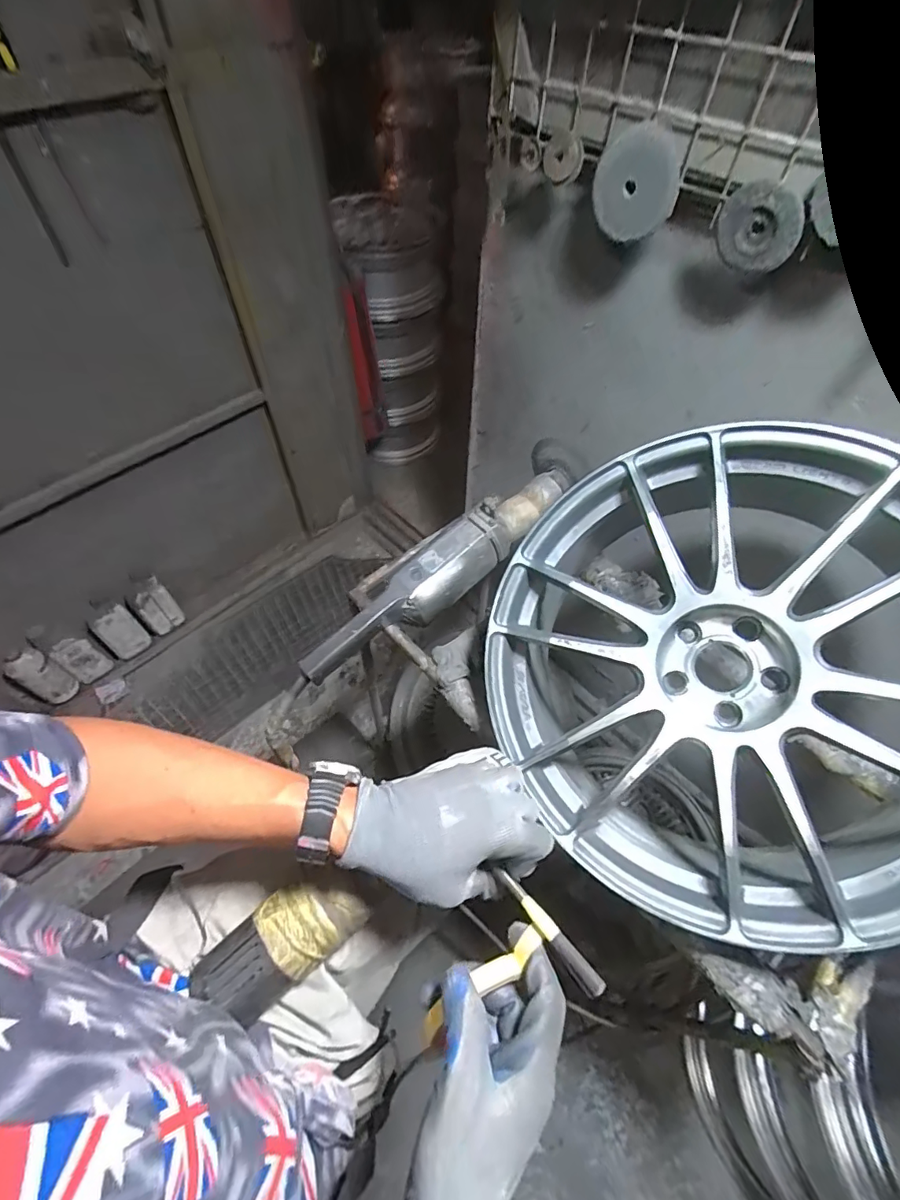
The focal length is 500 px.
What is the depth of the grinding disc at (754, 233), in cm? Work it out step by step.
Edge pixels: (760, 180), (760, 275)
Actual size ≈ 10.9 cm
Size in the image = 275 − 180 = 95 px
Distance = focal length × actual size / size in the image = 500 × 10.9 / 95 = 57.4 cm
